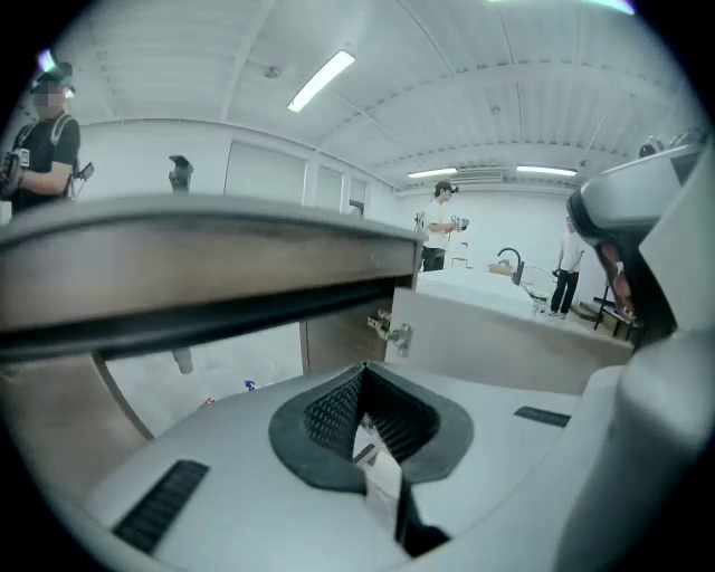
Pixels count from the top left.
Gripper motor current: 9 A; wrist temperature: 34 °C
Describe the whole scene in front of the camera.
A dark, textured gripper sits at the bottom of a fisheye view, close to an open cabinet with a metal hinge on its pale door. Behind it is a bright white room with long ceiling lights, a white counter with a black curved faucet, and a few people standing around. Part of a grey and black robot-like device is visible on the right.
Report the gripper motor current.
The gripper motor current is 9 A.
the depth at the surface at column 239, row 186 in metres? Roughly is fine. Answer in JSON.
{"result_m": 2.3}
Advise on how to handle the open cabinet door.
Swing it gently about its hinge.
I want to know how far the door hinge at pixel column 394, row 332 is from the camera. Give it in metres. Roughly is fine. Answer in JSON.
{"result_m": 0.3}
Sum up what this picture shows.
A wide-angle gripper camera looks past an open cabinet into a white room where several people are standing.
